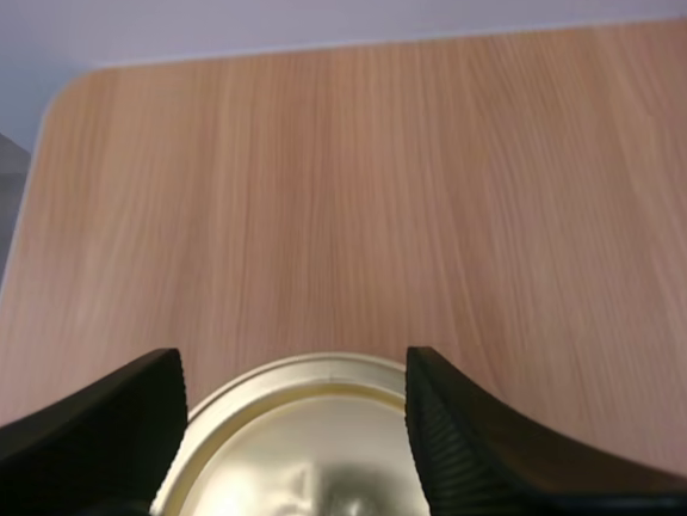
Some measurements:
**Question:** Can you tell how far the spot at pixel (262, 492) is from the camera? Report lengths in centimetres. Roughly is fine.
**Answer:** 20 cm

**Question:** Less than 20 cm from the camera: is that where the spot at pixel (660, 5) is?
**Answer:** nope

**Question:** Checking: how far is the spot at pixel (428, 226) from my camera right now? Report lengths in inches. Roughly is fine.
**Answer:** 12 in

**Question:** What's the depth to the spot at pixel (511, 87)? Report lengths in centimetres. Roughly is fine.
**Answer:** 32 cm

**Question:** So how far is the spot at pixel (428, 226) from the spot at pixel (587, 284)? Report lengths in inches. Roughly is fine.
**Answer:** 4 in

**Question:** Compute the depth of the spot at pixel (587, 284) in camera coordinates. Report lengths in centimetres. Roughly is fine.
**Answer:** 27 cm

